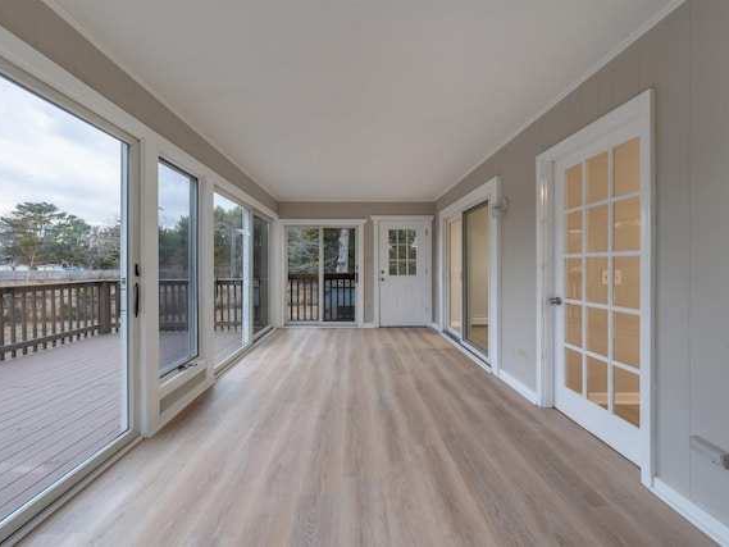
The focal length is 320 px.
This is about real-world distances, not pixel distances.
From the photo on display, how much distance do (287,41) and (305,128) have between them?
1.05 metres

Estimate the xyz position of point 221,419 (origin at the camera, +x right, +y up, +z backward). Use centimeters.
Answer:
(-103, -105, -227)

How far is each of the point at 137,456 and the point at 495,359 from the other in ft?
9.88

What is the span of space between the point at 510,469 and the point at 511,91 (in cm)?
237

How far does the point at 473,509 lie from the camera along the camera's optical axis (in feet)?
4.72

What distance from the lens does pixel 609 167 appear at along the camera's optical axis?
6.39 feet

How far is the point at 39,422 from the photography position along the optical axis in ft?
6.28

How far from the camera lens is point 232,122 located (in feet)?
8.63

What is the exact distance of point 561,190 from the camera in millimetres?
2383

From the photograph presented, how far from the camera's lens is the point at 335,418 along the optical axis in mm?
2287

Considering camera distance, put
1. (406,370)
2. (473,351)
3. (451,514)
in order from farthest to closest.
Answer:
(473,351), (406,370), (451,514)

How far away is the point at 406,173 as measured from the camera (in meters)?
4.11

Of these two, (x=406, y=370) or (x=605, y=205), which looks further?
(x=406, y=370)

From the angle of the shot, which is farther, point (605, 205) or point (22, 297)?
point (605, 205)

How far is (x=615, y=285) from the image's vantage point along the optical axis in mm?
1936

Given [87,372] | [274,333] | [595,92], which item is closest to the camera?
[595,92]

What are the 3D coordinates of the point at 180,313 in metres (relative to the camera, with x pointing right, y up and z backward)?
(-1.51, -0.33, -2.58)

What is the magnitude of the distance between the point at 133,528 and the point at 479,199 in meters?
3.80

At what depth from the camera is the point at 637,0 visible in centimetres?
144

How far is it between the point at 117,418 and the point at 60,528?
0.81 metres

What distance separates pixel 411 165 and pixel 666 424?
3.16m

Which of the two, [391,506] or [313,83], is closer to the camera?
[391,506]

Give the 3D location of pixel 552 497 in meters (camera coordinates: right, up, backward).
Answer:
(0.89, -1.06, -1.51)
